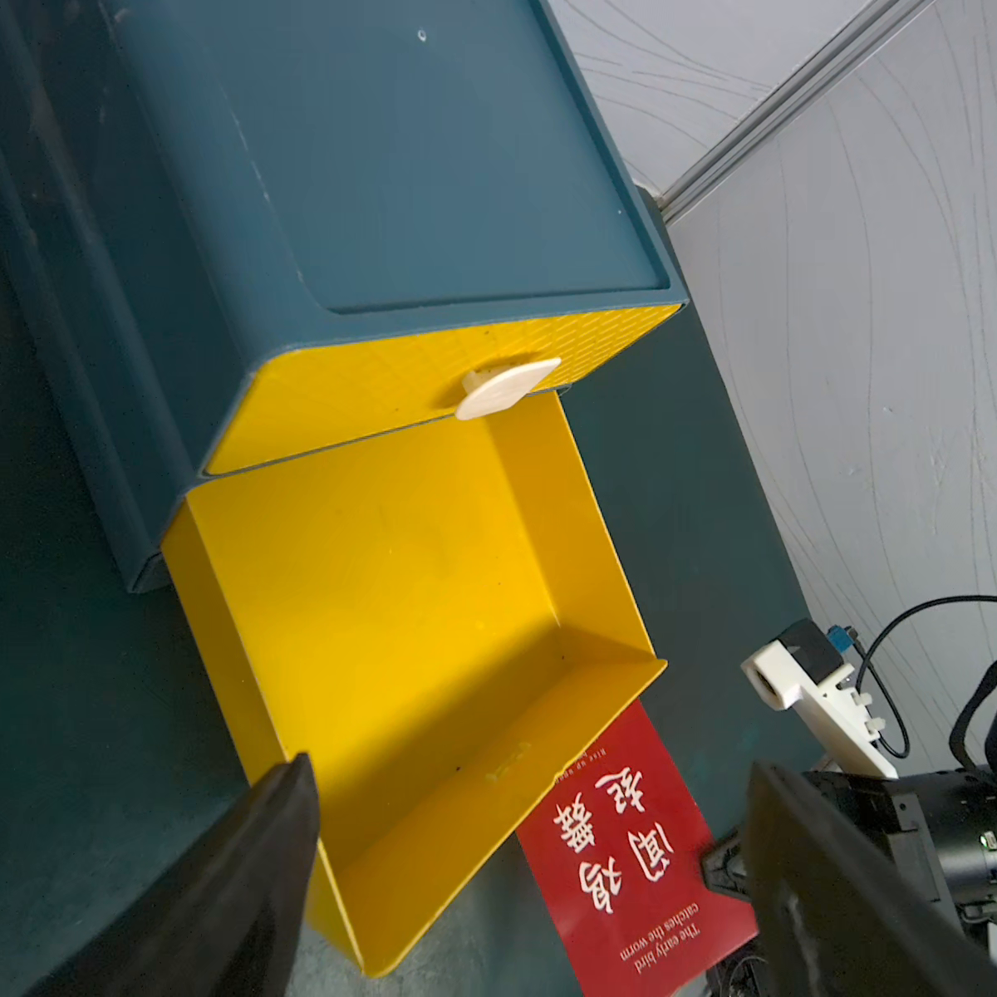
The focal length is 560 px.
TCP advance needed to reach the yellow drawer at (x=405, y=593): 160 millimeters
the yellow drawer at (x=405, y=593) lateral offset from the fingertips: 63 millimeters to the left
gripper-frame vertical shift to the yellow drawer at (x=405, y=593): 81 millimeters down
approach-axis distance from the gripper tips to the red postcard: 127 millimeters
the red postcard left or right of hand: right
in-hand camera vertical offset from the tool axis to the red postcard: 211 millimeters down
